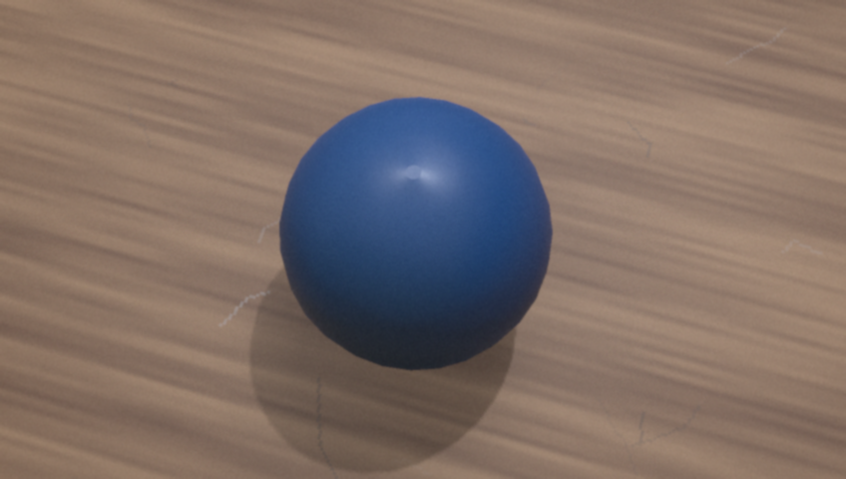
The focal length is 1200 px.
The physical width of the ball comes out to 5.4 centimeters.
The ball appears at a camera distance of 22.3 centimeters.
